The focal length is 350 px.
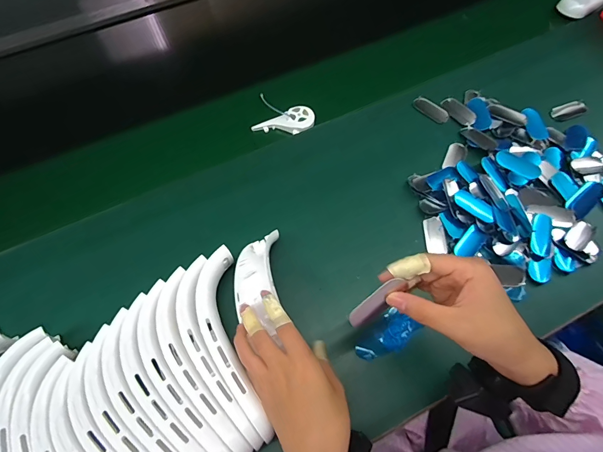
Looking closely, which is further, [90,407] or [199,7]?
[199,7]

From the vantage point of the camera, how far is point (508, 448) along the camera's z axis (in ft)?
0.899

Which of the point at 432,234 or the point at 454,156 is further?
the point at 454,156

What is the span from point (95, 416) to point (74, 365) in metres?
0.058

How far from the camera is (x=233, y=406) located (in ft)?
1.083

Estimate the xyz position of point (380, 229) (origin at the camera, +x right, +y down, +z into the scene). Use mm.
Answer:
(107, 5, 479)

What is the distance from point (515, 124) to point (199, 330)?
0.509 metres

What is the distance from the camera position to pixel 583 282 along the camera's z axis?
423 millimetres

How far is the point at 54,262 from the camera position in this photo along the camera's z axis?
47.5 centimetres

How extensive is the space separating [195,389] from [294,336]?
10.8 centimetres

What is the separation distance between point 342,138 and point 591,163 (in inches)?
13.25

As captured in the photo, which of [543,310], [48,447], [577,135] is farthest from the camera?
[577,135]

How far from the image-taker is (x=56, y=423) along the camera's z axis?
331 millimetres

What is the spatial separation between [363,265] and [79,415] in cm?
33.9

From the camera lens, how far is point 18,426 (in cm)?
33.0

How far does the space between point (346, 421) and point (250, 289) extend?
0.165 m

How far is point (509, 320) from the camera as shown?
0.275m

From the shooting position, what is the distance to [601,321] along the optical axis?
61.0 centimetres

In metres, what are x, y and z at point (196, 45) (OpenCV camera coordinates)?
(-0.541, -0.929, 1.824)

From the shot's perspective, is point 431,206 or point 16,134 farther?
point 16,134

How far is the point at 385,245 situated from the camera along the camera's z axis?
0.464 m

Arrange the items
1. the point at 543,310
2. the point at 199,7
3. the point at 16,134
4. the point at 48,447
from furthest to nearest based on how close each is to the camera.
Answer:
1. the point at 199,7
2. the point at 16,134
3. the point at 543,310
4. the point at 48,447

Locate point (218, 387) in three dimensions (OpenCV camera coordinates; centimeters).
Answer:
(-7.9, 15.5, 33.9)
